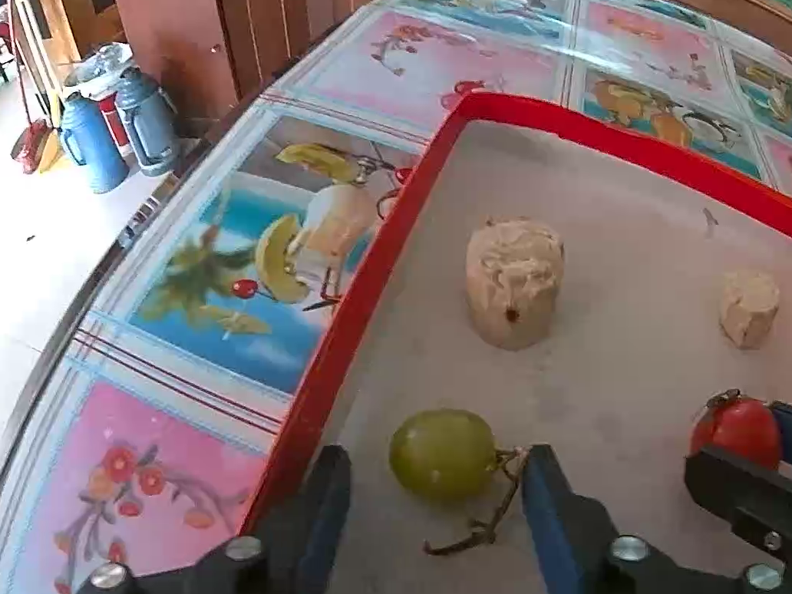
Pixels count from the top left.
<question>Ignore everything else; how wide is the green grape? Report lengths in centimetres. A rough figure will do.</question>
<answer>3 cm</answer>
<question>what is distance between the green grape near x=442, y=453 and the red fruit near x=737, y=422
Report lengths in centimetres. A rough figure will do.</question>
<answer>8 cm</answer>
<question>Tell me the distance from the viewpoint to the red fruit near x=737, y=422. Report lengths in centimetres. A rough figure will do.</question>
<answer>11 cm</answer>
